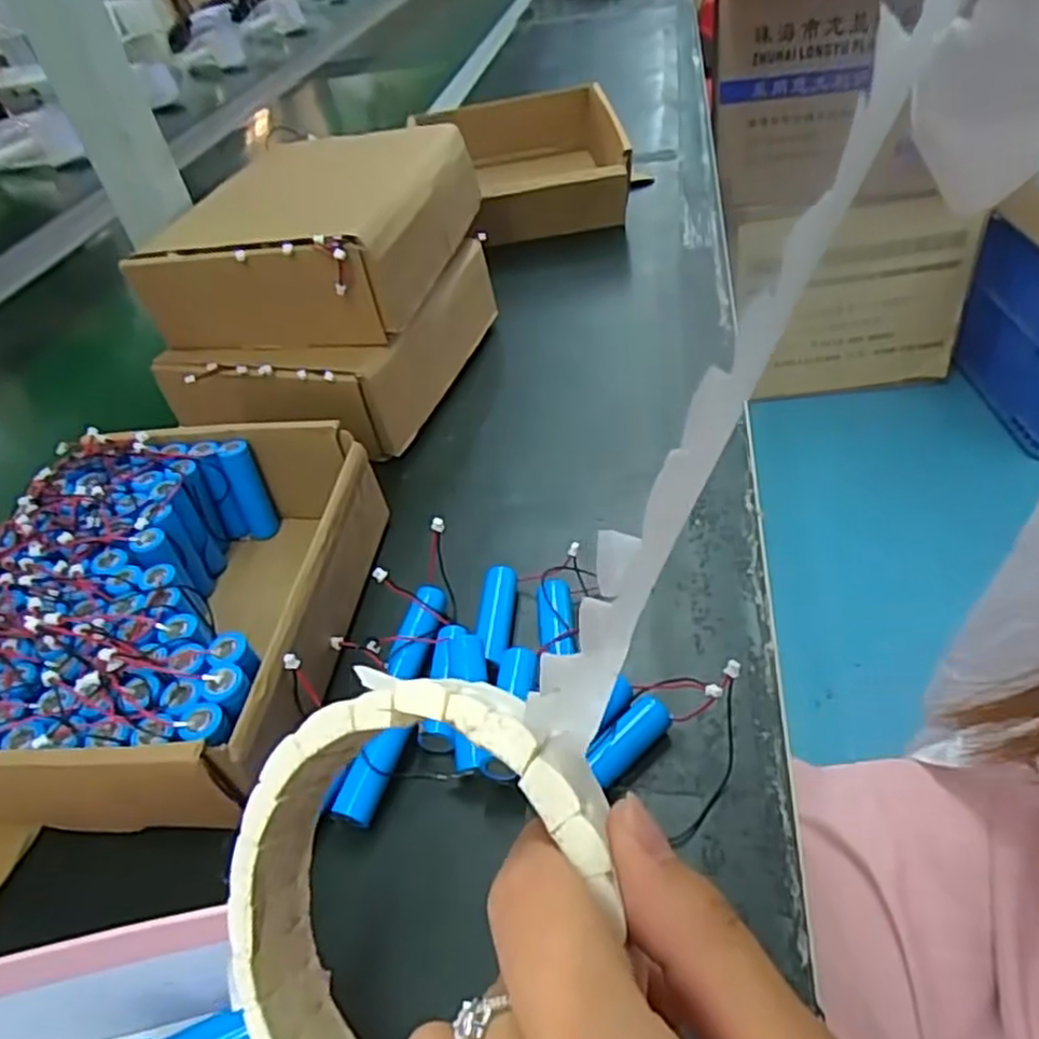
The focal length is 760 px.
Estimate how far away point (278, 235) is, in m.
0.414
